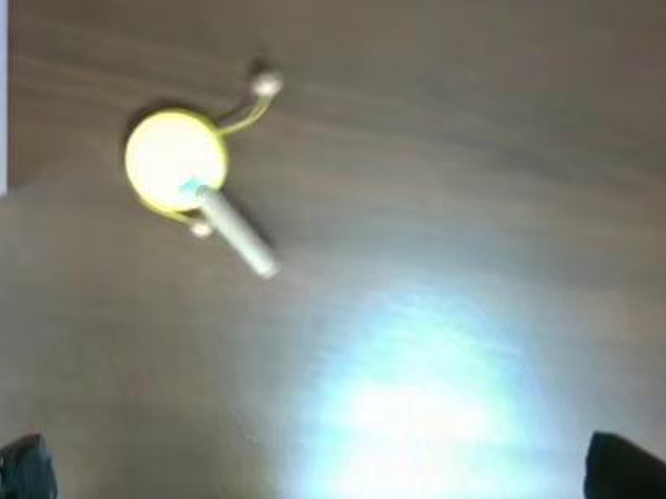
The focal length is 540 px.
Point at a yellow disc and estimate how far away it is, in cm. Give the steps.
Position in the image: (176, 156)
Edges: (137, 190), (214, 125)
Span in the image = √((214 − 137)² + (190 − 125)²) = 101 px
True span ≈ 5.4 cm
Distance from the camera = focal length × true span ÷ span in the image = 540 × 5.4 ÷ 101 = 28.9 cm
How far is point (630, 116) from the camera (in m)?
0.31
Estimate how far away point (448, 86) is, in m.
0.29
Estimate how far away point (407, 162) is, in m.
0.31
